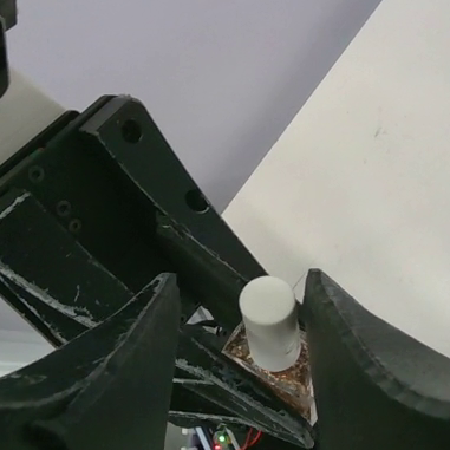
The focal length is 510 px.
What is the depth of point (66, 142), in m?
0.167
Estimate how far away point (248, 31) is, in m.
0.694
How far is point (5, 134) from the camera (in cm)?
16.5
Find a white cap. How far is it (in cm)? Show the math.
Pixel: (268, 305)
Edges: (244, 329), (296, 318)
Apparent size = √((296 − 244)² + (329 − 318)²) = 53 px
True size ≈ 1.5 cm
Distance = focal length × true size ÷ apparent size = 510 × 1.5 ÷ 53 = 14.4 cm
